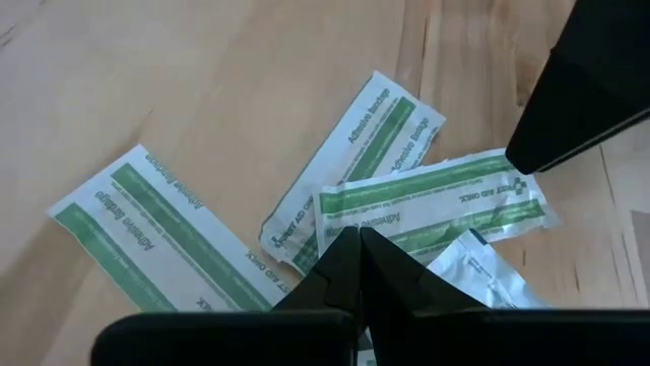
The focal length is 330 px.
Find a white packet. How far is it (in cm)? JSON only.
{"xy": [423, 203], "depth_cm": 11.0}
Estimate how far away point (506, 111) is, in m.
0.137
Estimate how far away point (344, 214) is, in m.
0.108
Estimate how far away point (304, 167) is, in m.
0.117
